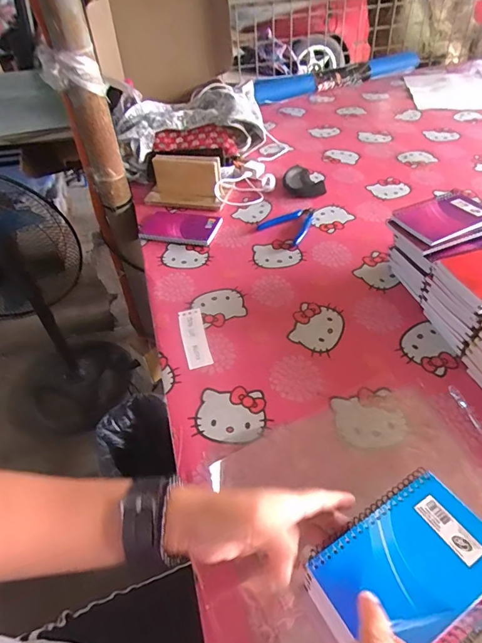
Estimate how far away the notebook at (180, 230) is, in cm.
73.0
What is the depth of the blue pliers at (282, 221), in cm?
71.4
